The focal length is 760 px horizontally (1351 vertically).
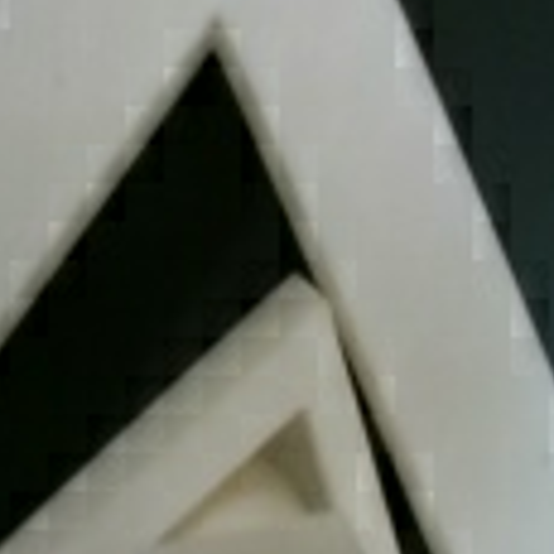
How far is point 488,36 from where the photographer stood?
137 mm

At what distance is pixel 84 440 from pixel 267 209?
3.9cm

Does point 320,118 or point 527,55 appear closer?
point 320,118

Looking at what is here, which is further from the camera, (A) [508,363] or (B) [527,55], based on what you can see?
(B) [527,55]

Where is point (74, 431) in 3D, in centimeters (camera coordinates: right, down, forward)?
(-3.5, 1.5, 13.0)

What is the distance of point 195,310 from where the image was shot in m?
0.130

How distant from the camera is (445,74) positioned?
136 millimetres

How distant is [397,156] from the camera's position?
10.9 cm

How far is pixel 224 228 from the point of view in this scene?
13.0cm

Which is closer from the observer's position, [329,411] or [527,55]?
[329,411]

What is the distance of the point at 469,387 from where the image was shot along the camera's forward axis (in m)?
0.112

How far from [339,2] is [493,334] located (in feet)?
0.113

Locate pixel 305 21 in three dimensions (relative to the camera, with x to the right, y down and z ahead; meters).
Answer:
(0.004, -0.020, 0.107)

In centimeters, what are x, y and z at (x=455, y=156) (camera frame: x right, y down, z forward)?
(2.5, -0.9, 11.1)

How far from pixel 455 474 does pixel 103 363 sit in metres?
0.059

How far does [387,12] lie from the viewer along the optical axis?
108mm

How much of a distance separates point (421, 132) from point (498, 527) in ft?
0.113

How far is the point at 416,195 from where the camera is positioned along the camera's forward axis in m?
0.110

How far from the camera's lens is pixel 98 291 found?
0.423 feet
